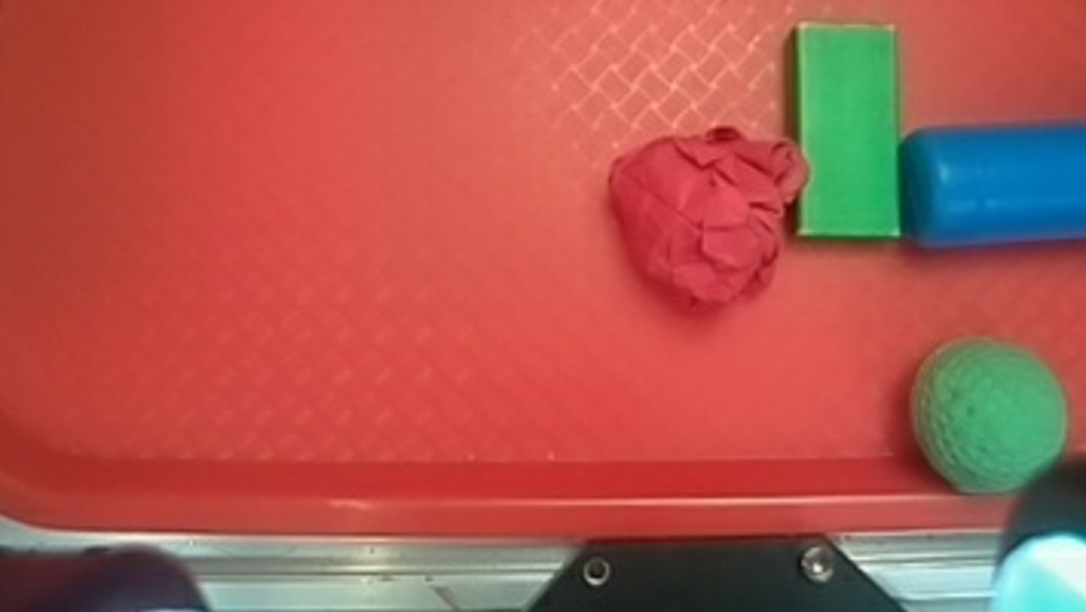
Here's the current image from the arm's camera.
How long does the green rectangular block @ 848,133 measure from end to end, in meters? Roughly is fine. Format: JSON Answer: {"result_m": 0.06}
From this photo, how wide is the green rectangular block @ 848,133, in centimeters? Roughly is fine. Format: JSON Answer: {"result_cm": 3}
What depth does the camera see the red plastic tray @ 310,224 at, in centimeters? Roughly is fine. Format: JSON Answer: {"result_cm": 30}
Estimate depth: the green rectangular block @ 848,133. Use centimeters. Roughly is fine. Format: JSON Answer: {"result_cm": 30}
